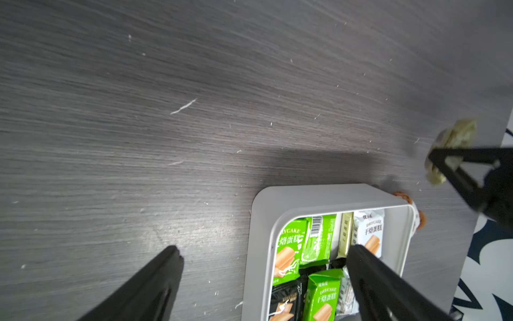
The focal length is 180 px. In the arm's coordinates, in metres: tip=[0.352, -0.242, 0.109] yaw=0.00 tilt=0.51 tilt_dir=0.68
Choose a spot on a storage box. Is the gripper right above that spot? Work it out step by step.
Storage box: pixel (282, 204)
Spot straight below the gripper: (221, 196)
Offset right in the image ≈ 0.046 m
Offset up in the image ≈ 0.001 m
Image right, in the arm's axes = (cos(yaw), sin(yaw)) = (cos(0.00), sin(0.00)) = (1.000, 0.000)
Image up, in the arm's axes = (-sin(yaw), cos(yaw)) = (0.000, 1.000)
Move = offset right × image right + offset up × image up = 0.046 × (1.000, 0.000) + 0.001 × (0.000, 1.000) = (0.046, 0.001) m
Goal = tip + move = (0.352, -0.242) + (0.046, 0.001) = (0.398, -0.241) m
Distance to move = √(0.046² + 0.001²) = 0.046 m
Lined up (within 0.02 m)? 0.046 ≥ 0.02, so no
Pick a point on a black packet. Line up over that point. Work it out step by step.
Black packet: pixel (287, 293)
Spot straight below the gripper: (221, 196)
Offset right in the image ≈ 0.059 m
Offset up in the image ≈ -0.097 m
Image right, in the arm's axes = (cos(yaw), sin(yaw)) = (cos(0.00), sin(0.00)) = (1.000, 0.000)
Image up, in the arm's axes = (-sin(yaw), cos(yaw)) = (0.000, 1.000)
Move = offset right × image right + offset up × image up = 0.059 × (1.000, 0.000) + (-0.097) × (0.000, 1.000) = (0.059, -0.097) m
Goal = tip + move = (0.352, -0.242) + (0.059, -0.097) = (0.411, -0.339) m
Distance to move = √(0.059² + (-0.097)²) = 0.114 m
Lined up already (within 0.02 m)? 0.114 ≥ 0.02, so no
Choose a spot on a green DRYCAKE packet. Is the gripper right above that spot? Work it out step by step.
Green DRYCAKE packet: pixel (323, 289)
Spot straight below the gripper: (221, 196)
Offset right in the image ≈ 0.109 m
Offset up in the image ≈ -0.111 m
Image right, in the arm's axes = (cos(yaw), sin(yaw)) = (cos(0.00), sin(0.00)) = (1.000, 0.000)
Image up, in the arm's axes = (-sin(yaw), cos(yaw)) = (0.000, 1.000)
Move = offset right × image right + offset up × image up = 0.109 × (1.000, 0.000) + (-0.111) × (0.000, 1.000) = (0.109, -0.111) m
Goal = tip + move = (0.352, -0.242) + (0.109, -0.111) = (0.461, -0.353) m
Distance to move = √(0.109² + (-0.111)²) = 0.156 m
Lined up (within 0.02 m)? 0.156 ≥ 0.02, so no
